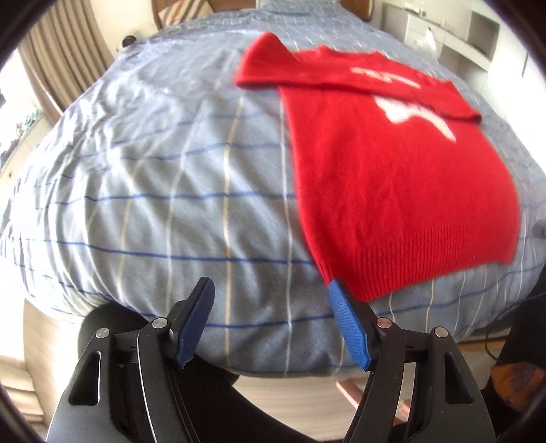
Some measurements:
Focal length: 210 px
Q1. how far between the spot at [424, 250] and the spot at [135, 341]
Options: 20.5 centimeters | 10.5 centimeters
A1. 20.5 centimeters

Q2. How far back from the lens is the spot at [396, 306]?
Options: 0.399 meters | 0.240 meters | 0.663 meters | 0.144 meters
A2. 0.144 meters

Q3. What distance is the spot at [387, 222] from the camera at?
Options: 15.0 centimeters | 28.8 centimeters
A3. 15.0 centimeters

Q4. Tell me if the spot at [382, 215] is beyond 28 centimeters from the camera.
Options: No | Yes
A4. No

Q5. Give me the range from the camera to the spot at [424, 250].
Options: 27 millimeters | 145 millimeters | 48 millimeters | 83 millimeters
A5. 145 millimeters

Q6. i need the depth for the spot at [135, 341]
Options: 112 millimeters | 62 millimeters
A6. 62 millimeters

